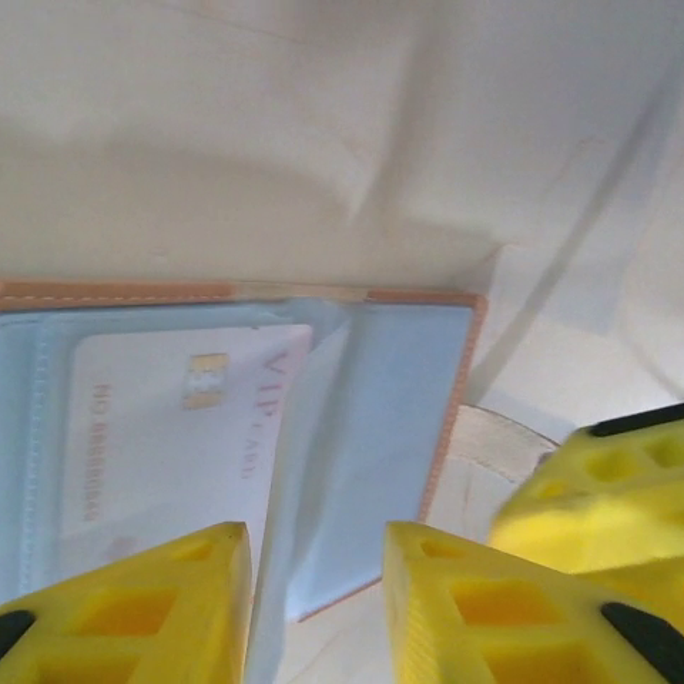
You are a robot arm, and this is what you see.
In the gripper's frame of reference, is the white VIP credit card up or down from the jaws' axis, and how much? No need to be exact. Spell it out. Nine millimetres up
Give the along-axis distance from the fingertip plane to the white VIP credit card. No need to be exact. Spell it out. Twenty-eight millimetres
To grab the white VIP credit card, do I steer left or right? Left
